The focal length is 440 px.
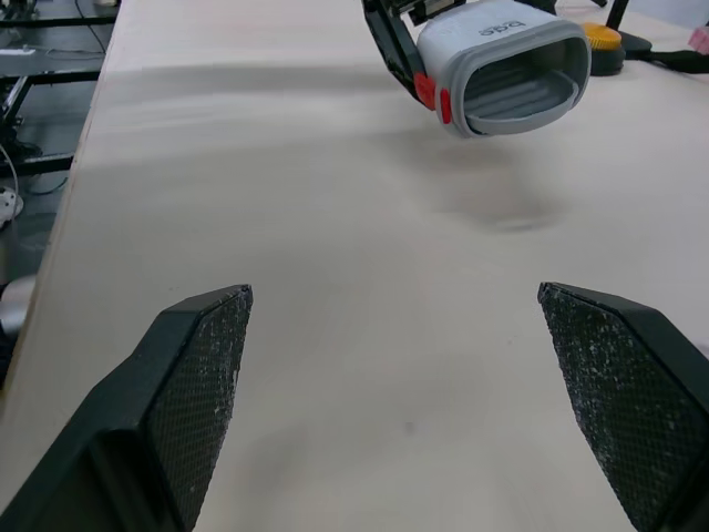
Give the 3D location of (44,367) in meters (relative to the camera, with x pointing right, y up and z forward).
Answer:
(-0.121, -0.039, 0.165)

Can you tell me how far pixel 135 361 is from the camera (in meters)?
0.064

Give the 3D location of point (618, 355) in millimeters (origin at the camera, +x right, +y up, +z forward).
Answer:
(45, -15, 74)

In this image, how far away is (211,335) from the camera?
3.03 inches

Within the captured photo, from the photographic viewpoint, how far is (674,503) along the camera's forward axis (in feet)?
0.203

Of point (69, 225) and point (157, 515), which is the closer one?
point (157, 515)

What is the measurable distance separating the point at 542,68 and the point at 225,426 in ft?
0.789

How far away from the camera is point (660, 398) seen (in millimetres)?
64

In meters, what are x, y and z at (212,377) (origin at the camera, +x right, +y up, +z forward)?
(-0.026, -0.020, 0.077)

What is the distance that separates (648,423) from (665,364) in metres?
0.010

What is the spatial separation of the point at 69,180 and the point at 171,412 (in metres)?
0.258

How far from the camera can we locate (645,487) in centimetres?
6.7

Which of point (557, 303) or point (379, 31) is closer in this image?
point (557, 303)

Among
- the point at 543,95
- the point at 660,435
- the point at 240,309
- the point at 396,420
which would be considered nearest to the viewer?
the point at 660,435

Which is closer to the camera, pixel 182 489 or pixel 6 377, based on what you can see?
pixel 182 489

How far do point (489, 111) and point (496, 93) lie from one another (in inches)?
0.57

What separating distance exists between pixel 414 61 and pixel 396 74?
0.021 m

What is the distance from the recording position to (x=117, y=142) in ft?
0.977

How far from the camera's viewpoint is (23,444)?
0.143 m

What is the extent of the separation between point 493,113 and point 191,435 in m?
0.210

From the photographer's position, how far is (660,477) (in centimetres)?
6.4

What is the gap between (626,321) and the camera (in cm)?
7.3

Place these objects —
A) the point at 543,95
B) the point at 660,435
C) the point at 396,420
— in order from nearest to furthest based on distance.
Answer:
the point at 660,435 < the point at 396,420 < the point at 543,95
